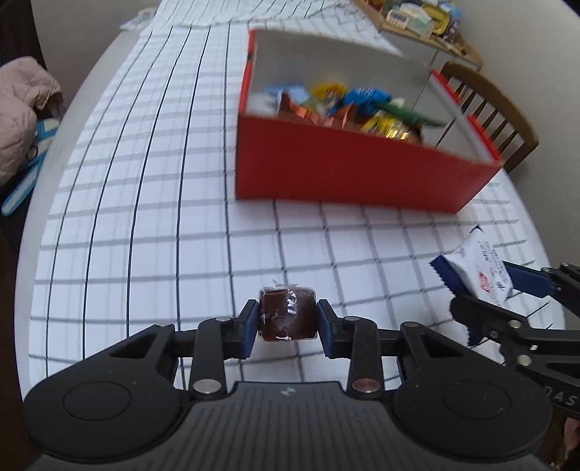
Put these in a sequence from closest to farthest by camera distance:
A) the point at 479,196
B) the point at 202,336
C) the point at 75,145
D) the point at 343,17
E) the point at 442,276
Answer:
the point at 202,336
the point at 442,276
the point at 75,145
the point at 479,196
the point at 343,17

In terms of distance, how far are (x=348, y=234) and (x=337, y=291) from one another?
62 millimetres

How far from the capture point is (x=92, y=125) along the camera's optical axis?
29.5cm

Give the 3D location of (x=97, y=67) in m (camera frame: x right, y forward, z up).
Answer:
(-0.399, 0.377, 0.367)

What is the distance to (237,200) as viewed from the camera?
0.890ft

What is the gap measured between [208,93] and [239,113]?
0.775 feet

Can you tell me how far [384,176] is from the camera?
242 mm

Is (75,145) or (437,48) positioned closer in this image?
(75,145)

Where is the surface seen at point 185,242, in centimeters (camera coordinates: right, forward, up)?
(-9.4, 24.2, -0.1)

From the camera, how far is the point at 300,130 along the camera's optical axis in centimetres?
19.0

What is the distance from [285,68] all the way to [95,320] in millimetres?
386

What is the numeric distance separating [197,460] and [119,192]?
29.1cm

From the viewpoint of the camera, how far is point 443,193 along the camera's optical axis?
0.27 m

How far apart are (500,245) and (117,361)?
1.462 feet

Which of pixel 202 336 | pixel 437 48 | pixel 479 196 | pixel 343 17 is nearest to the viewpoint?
pixel 202 336

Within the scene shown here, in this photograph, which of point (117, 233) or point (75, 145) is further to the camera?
point (75, 145)

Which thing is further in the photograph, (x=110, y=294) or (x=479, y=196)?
(x=479, y=196)

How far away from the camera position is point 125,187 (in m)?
0.26

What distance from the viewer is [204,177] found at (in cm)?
28.0

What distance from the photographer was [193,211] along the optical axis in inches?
10.16

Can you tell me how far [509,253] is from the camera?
1.016 feet

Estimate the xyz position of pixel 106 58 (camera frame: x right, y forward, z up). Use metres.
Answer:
(-0.401, 0.397, 0.406)

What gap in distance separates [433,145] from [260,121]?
0.975 feet
